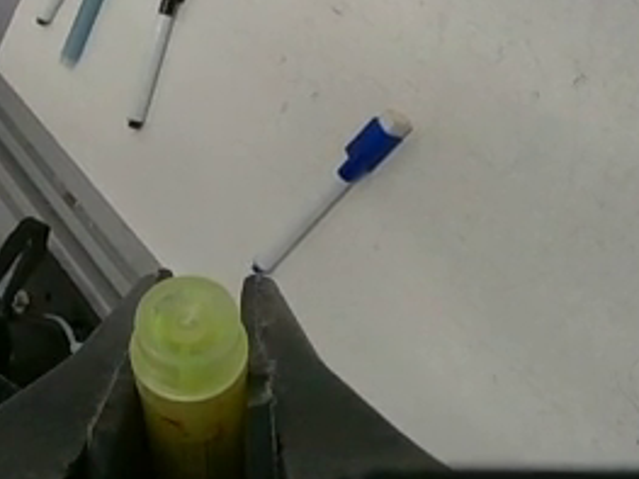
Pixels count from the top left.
The point at column 193, row 83 and the point at column 149, row 402: which of them is farther from the lens?
The point at column 193, row 83.
What's the length of the vector from the point at column 193, row 54 to the point at column 324, row 263?
0.169 metres.
is the point at column 324, row 263 closer than 0.66 metres to the camera
Reply YES or NO.
YES.
Can you estimate how far the point at column 193, row 83 is from the point at column 149, row 402?
0.466 metres.
